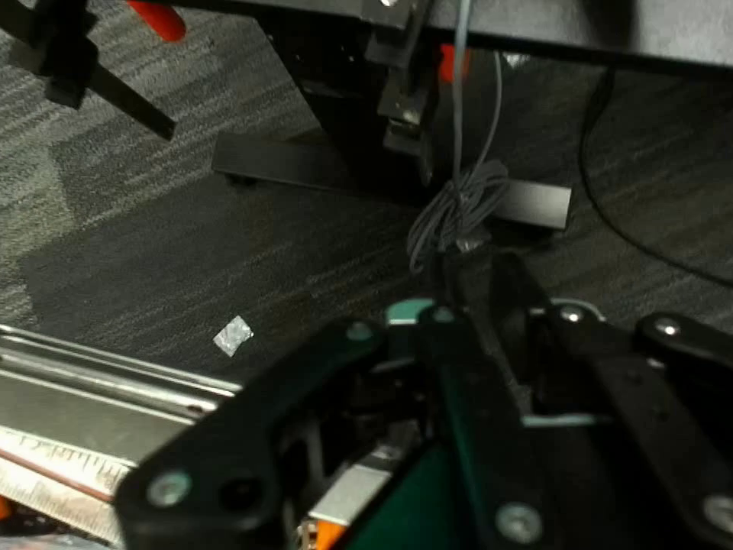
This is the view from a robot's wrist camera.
**Question:** Please report the distance between the lens and pixel (82,170). Answer in millimetres. Answer in JSON.
**Answer:** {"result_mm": 1172}

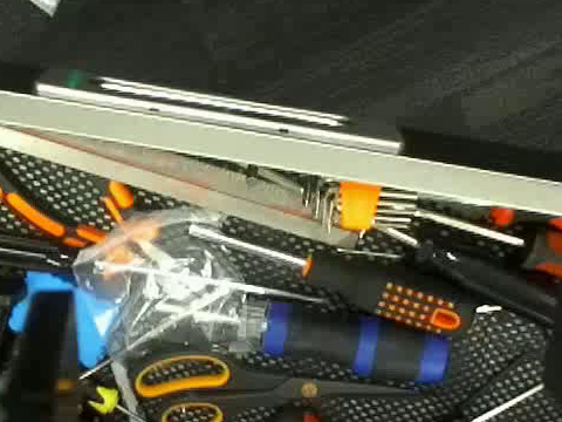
**Question:** Please report the distance between the lens and pixel (153,259). Answer in millimetres. Answer in JSON.
**Answer:** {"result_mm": 527}

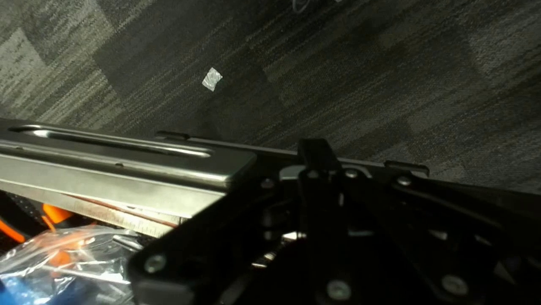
**Question:** Please report the distance between the lens and pixel (494,77). Answer in millimetres. Answer in JSON.
**Answer:** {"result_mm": 804}

